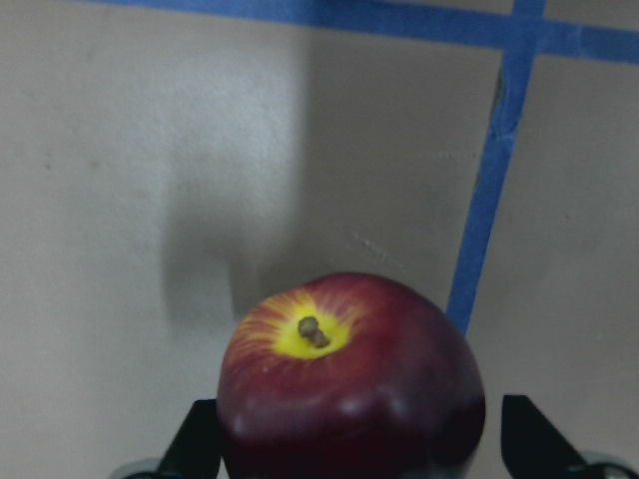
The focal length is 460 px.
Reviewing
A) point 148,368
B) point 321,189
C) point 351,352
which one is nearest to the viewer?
point 351,352

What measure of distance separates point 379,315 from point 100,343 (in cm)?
10.6

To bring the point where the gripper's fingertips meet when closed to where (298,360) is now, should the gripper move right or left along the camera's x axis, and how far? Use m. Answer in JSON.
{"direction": "left", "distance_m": 0.019}

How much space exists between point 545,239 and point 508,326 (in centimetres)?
3.7

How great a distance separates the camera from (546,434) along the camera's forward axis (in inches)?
4.65

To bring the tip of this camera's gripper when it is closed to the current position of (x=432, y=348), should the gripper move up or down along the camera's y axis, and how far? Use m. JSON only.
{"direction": "up", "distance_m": 0.025}

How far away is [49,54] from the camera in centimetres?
13.7

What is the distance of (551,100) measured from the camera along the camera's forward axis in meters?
0.151

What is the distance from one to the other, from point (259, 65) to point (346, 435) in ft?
0.359

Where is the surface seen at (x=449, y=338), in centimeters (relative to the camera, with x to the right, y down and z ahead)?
(4.2, 3.2, 15.2)

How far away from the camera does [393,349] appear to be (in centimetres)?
13.3

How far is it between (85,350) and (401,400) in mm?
121

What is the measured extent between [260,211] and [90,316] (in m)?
0.074

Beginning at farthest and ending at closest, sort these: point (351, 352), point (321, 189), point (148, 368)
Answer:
point (148, 368), point (321, 189), point (351, 352)

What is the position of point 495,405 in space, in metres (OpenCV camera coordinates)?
(0.073, 0.069, 0.195)

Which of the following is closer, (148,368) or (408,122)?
(408,122)

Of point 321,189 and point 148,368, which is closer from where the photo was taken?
point 321,189

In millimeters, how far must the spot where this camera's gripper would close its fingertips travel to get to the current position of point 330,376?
41

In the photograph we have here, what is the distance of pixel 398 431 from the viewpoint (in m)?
0.122

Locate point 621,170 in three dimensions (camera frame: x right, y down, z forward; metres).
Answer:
(0.104, -0.025, 0.161)

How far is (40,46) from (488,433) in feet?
0.719

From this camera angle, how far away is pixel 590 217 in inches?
6.55

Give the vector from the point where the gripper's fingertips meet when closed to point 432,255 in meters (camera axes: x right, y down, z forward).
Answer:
(0.028, -0.052, 0.008)

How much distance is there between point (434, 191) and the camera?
15.9cm

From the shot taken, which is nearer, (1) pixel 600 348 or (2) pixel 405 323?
(2) pixel 405 323

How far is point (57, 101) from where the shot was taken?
14.2 centimetres

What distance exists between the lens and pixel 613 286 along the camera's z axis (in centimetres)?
17.7
